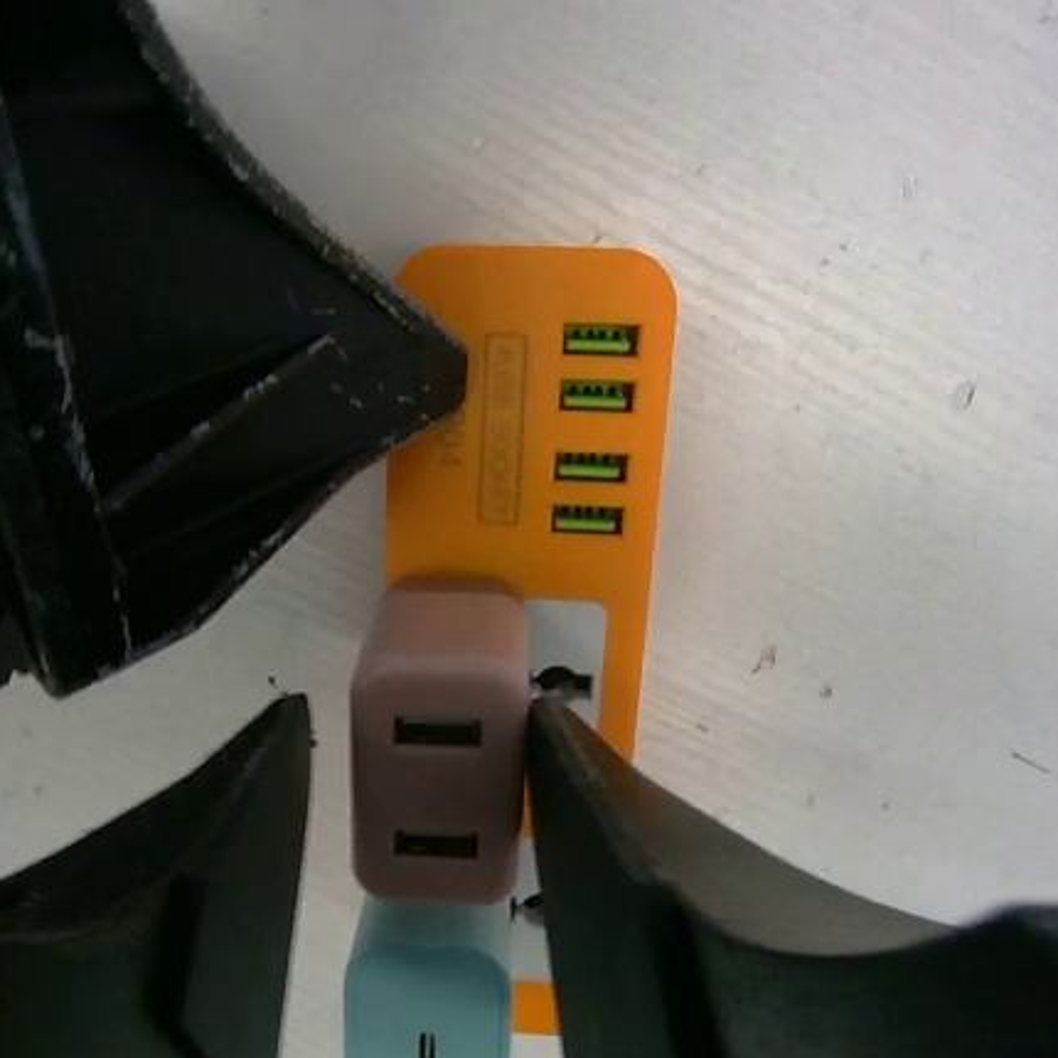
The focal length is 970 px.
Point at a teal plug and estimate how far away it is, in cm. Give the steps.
Location: (431, 960)
Edge pixels: (345, 1026), (510, 1026)
Size in the image = 510 - 345 = 165 px
Physical size ≈ 2.7 cm
Depth = focal length * physical size / size in the image = 970 * 2.7 / 165 = 15.9 cm
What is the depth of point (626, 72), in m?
0.18
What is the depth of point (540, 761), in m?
0.13
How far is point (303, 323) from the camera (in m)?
0.13
